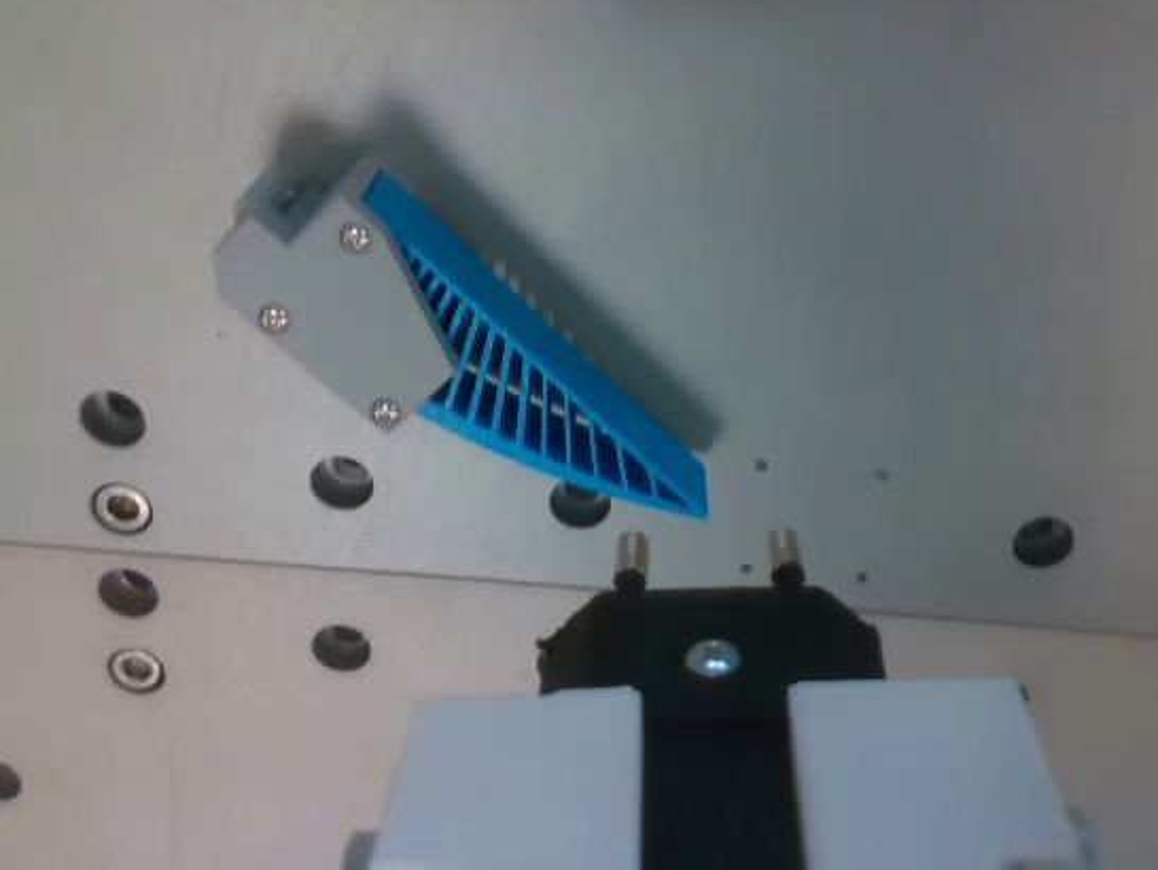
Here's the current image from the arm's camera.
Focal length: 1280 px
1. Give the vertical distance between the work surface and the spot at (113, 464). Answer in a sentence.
It's 0 millimetres up.
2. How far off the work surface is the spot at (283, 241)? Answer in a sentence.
Its height is 39 millimetres.
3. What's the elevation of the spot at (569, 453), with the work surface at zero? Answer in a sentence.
It's 26 millimetres up.
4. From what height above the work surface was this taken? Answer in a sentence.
It's 326 millimetres up.
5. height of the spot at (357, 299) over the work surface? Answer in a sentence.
Its height is 39 millimetres.
